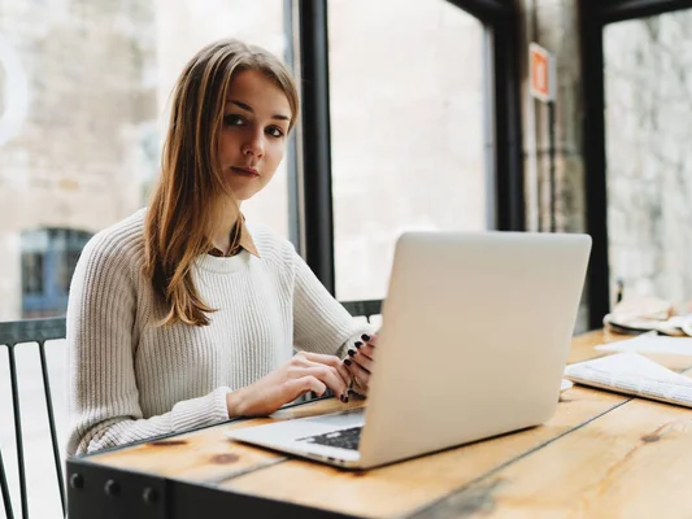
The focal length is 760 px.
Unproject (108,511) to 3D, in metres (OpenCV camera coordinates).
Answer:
(-0.24, 0.25, 0.76)

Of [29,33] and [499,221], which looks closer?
[29,33]

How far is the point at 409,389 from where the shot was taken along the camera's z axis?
0.75 m

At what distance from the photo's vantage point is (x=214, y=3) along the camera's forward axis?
205 cm

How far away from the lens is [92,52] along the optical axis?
1751 millimetres

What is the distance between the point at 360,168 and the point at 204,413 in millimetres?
1585

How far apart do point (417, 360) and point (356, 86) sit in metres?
1.89

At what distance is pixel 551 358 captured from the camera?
0.94 meters

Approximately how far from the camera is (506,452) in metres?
0.85

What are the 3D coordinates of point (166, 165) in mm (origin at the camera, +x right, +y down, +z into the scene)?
(-308, -162, 1311)

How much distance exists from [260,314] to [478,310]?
2.21ft

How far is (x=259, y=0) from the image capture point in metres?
2.16

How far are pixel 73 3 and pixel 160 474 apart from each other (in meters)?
1.32

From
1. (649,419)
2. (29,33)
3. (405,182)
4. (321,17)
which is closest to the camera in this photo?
(649,419)

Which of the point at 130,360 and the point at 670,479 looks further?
the point at 130,360

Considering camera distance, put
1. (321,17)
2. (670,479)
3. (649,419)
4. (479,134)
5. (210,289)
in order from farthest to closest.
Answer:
(479,134) → (321,17) → (210,289) → (649,419) → (670,479)

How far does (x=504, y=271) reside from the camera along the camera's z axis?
819mm

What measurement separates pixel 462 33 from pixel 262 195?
1.48 meters

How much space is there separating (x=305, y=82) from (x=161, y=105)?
0.48 metres

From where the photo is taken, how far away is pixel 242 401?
1.06 metres

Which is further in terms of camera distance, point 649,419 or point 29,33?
point 29,33

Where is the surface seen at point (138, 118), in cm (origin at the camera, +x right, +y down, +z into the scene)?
(-50, -34, 185)

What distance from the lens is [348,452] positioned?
0.79 metres
